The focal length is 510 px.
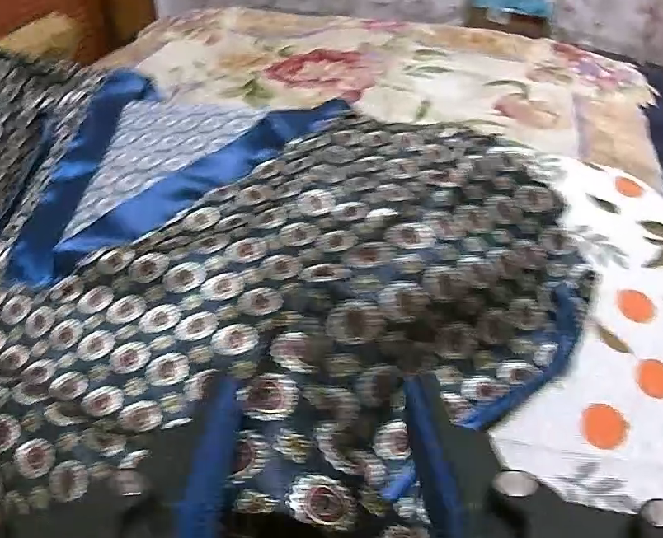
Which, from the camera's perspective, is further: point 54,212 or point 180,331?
point 54,212

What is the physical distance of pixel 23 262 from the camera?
0.896 ft

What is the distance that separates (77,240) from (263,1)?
2.208 m

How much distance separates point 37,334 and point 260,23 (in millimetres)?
1366

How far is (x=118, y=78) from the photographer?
41.7 centimetres

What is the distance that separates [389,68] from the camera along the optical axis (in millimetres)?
1108

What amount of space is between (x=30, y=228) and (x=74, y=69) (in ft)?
0.624

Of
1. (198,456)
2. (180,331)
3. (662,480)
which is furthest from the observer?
(180,331)

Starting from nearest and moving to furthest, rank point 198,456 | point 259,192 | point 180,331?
point 198,456, point 180,331, point 259,192

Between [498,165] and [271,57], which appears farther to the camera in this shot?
[271,57]

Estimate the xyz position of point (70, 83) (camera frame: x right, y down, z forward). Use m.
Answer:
(-0.230, -0.164, 0.393)

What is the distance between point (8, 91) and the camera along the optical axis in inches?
14.20

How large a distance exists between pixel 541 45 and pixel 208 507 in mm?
1410

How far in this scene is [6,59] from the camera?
367mm

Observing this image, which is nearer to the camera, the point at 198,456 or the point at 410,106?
the point at 198,456

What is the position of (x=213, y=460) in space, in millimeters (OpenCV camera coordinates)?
(-21, 34, 85)

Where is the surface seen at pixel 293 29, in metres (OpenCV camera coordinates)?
(-0.105, -0.667, 1.326)

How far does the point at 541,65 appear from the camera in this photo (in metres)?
1.116

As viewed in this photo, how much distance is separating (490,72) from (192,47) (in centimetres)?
76.3

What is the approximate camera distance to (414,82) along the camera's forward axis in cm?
104.9

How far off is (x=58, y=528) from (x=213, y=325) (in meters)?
0.162

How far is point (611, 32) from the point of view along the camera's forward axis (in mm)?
1677

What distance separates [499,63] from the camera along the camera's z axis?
112.6 centimetres
